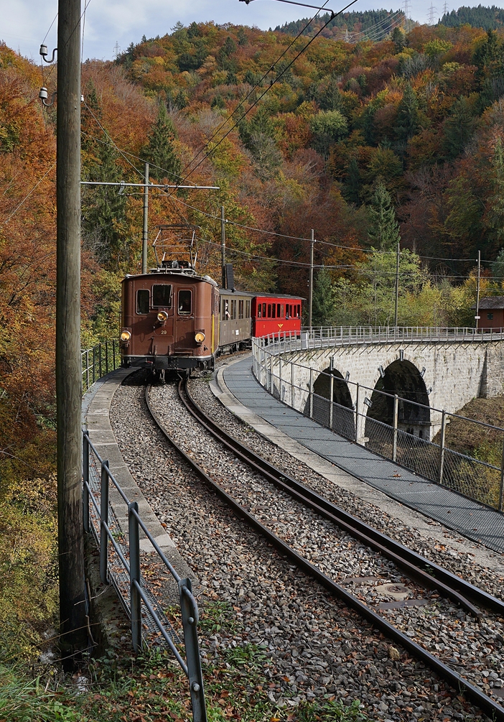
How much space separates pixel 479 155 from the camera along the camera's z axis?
2401 inches

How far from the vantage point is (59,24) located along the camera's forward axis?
5.70 meters

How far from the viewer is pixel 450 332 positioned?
5351 centimetres

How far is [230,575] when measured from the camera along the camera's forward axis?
260 inches

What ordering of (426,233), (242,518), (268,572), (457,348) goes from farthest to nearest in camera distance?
(426,233), (457,348), (242,518), (268,572)

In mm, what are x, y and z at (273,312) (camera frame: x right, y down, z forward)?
(1250, -2904, 36111)

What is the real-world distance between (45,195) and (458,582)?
825 inches

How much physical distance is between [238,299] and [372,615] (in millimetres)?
23519

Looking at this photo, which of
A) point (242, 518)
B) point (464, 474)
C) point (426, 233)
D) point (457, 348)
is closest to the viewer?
point (242, 518)

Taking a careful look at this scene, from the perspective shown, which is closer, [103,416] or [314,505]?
[314,505]

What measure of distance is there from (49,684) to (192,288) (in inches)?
535

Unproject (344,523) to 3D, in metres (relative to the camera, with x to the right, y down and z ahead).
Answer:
(1.24, 2.15, 8.26)

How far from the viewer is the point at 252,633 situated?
5.52m

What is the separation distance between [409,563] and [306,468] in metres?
4.16

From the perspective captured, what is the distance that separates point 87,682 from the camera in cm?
501

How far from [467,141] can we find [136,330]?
63.3m

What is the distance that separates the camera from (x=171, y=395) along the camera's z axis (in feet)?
56.9

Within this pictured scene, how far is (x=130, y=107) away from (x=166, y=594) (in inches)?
1846

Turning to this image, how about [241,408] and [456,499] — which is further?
[241,408]

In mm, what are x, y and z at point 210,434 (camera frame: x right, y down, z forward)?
(-875, 1542, 13014)

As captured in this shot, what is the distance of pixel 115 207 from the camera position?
38.2 m

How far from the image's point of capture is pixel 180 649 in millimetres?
5154

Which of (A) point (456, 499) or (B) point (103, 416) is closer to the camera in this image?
(A) point (456, 499)
